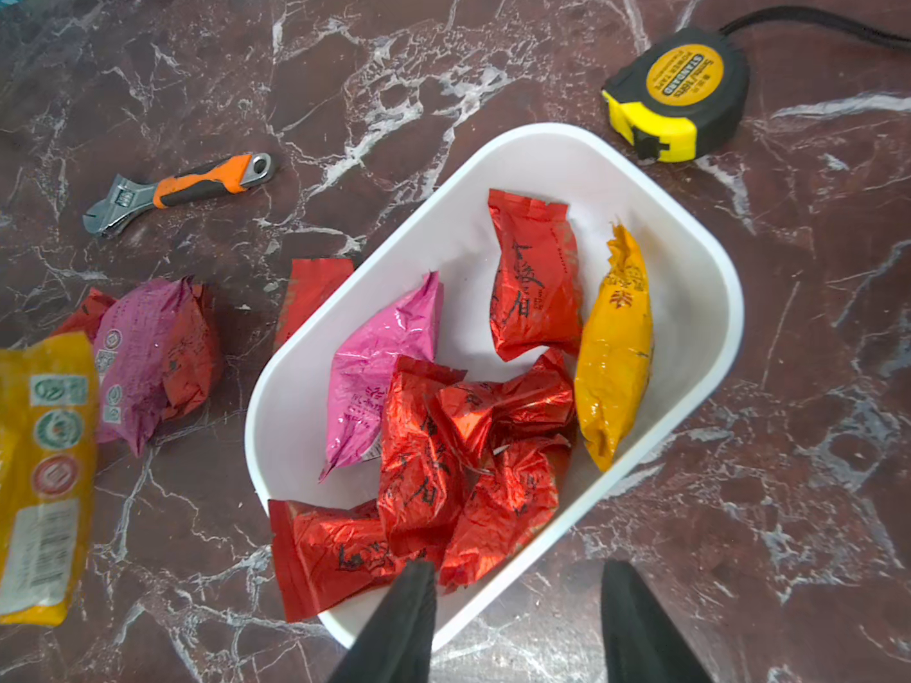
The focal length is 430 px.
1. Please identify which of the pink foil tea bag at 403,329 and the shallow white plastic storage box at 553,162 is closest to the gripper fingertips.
the pink foil tea bag
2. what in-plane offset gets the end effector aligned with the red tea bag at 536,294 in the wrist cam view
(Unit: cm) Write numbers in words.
one centimetre right; zero centimetres up
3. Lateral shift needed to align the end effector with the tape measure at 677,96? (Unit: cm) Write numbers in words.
nine centimetres right
